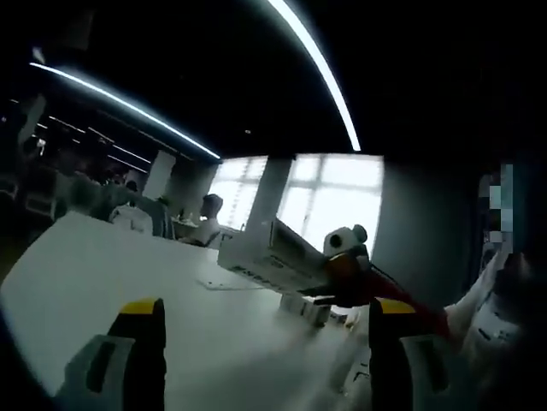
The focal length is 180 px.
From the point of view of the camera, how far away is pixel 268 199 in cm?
347.5

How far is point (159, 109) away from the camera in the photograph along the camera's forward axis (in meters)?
2.93

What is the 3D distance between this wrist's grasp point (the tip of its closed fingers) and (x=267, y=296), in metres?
0.43

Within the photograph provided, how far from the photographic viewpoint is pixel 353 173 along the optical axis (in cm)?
270.3

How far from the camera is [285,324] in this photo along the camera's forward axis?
0.34 meters

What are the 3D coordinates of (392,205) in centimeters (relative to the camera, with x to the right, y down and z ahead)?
(175.4, -16.8, 218.7)

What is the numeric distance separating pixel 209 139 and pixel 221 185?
4.164 feet

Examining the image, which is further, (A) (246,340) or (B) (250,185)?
(B) (250,185)

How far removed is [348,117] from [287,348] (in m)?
2.34

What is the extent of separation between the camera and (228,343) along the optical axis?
0.701ft

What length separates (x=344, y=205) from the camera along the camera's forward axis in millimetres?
2660

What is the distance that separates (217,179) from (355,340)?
16.123 ft

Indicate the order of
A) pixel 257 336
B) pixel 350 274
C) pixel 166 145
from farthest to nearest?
1. pixel 166 145
2. pixel 257 336
3. pixel 350 274

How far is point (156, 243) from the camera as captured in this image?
0.68 m

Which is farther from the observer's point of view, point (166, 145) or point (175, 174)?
point (175, 174)

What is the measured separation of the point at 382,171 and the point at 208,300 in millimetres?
2930

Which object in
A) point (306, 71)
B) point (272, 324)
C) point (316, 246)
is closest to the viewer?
point (272, 324)

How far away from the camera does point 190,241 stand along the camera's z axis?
1.71m

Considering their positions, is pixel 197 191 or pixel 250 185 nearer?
pixel 250 185

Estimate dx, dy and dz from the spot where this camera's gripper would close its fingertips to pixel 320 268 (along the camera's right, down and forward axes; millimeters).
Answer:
(58, 7, 71)

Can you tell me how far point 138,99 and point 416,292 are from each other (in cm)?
577.9

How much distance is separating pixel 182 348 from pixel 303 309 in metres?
0.31

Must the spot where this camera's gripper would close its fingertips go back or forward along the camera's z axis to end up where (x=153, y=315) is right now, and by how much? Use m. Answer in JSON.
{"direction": "back", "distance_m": 0.052}

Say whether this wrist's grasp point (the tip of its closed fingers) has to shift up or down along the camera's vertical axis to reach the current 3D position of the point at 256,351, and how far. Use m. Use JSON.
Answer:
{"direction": "down", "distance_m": 0.146}

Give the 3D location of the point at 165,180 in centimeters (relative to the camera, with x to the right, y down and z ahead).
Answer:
(-350.8, -123.7, 521.0)

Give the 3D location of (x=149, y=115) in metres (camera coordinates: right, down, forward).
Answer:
(-2.601, -2.182, 2.757)

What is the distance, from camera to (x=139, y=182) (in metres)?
4.64
